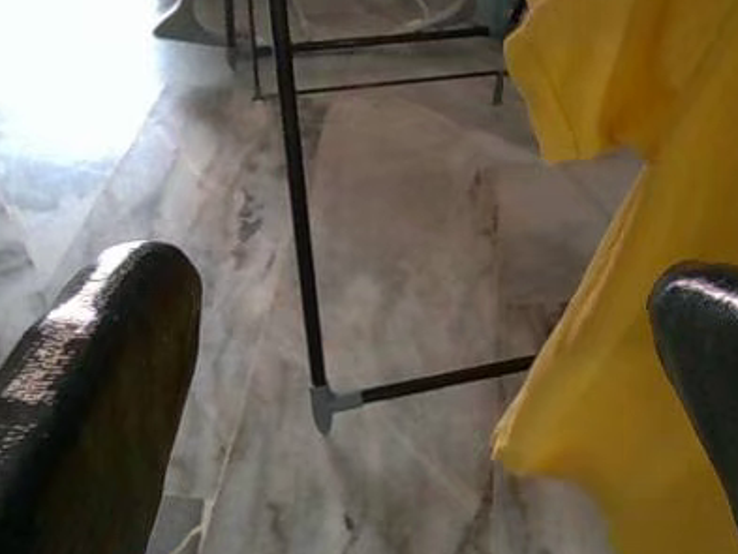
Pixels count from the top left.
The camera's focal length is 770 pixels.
Please estimate how far the spot at (226, 387) lies from the spot at (729, 109). Give it in mm. Digits only.
Answer:
712
Along the viewing direction, how far away is the spot at (710, 275)? Give it in mm. Digits only.
Answer:
94
Which is closer: the spot at (415, 261), the spot at (618, 83)?
Answer:
spot at (618, 83)
Along the viewing direction, how far away is the spot at (733, 147)? Give it in mm. Digits only.
Answer:
390
How far into the scene is the spot at (226, 387), counting from the camera? Give it in mm. Digits only.
Answer:
958
Find the real distance, not the image one, between the spot at (618, 83) and the spot at (710, 275). Give it in mm. Digits only.
Answer:
341
Q: distance between the spot at (733, 147) and the spot at (117, 233)? Give it in mm. Digits only.
Answer:
921
